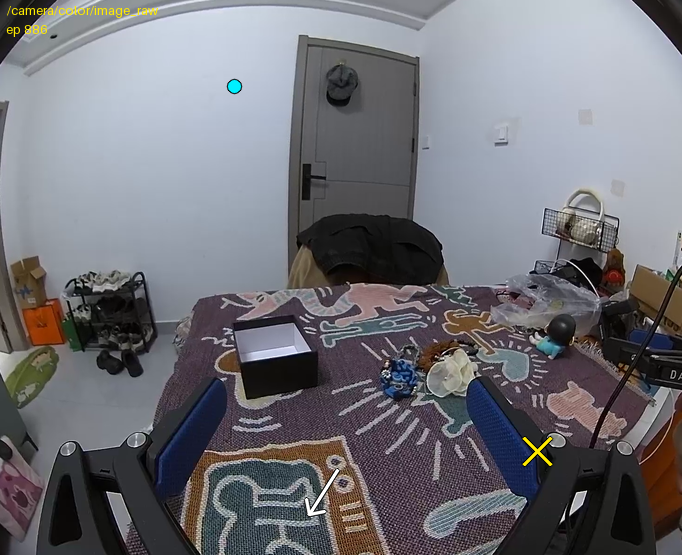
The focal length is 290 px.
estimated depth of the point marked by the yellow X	6 cm
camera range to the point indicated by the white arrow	19 cm
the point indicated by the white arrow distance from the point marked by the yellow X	23 cm
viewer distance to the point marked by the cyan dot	144 cm
